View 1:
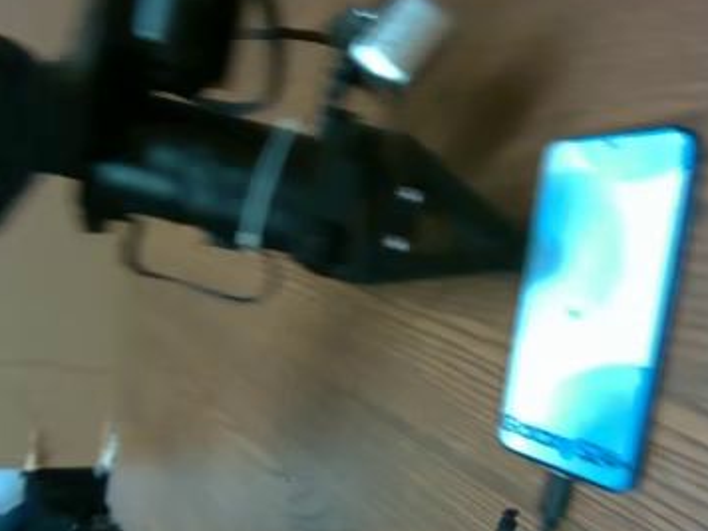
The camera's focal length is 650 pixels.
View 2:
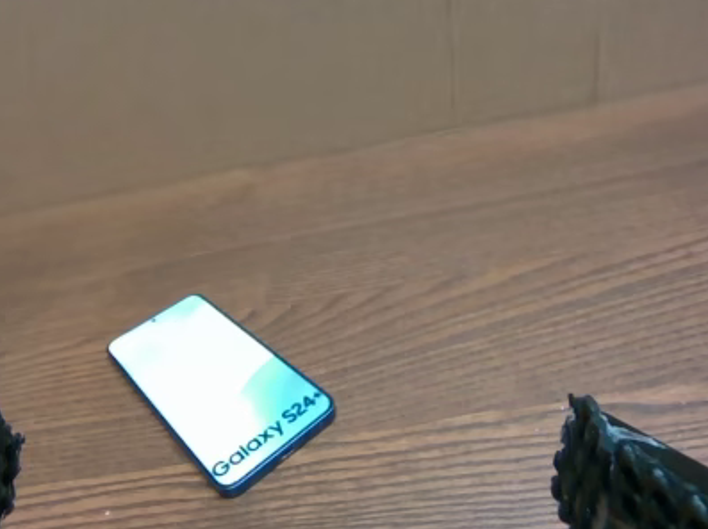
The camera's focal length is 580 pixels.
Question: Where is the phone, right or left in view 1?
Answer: Right.

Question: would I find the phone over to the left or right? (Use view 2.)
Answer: Left.

